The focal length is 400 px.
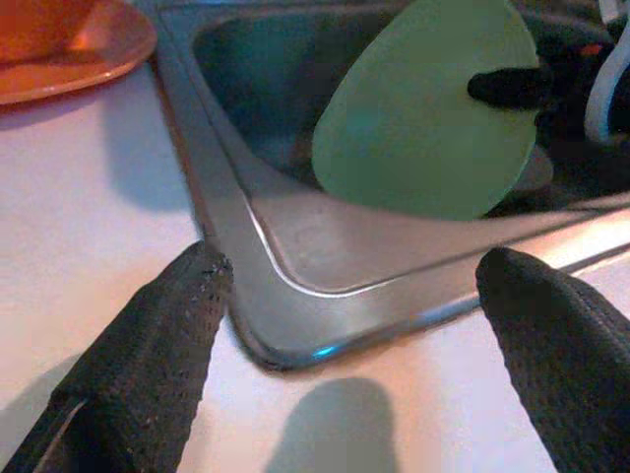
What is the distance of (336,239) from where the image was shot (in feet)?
0.545

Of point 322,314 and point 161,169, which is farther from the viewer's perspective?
point 161,169

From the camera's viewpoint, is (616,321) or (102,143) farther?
(102,143)

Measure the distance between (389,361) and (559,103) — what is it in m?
0.207

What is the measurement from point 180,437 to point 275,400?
0.051 m

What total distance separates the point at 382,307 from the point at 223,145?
124 millimetres

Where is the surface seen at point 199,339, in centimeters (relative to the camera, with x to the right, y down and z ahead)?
(-2.3, 1.9, 7.9)

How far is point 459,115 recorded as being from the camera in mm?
302

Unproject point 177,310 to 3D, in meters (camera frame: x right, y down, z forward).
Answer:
(-0.025, 0.012, 0.072)

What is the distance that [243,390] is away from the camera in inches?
4.71

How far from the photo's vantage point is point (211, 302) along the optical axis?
0.086 metres

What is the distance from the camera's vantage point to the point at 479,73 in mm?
287

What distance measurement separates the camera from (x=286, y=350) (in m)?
0.126

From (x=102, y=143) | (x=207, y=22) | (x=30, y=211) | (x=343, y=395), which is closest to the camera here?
(x=343, y=395)

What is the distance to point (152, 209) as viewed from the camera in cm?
16.8

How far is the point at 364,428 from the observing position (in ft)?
0.386

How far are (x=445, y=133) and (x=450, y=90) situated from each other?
0.109 feet

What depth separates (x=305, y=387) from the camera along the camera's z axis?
0.402 ft

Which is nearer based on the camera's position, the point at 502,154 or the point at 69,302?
the point at 69,302

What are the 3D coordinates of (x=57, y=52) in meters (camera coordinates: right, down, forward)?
(-0.164, -0.119, 0.249)

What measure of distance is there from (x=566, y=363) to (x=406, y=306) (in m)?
0.077

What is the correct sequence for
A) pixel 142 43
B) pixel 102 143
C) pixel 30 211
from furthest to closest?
pixel 142 43, pixel 102 143, pixel 30 211

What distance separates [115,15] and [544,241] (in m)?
0.317
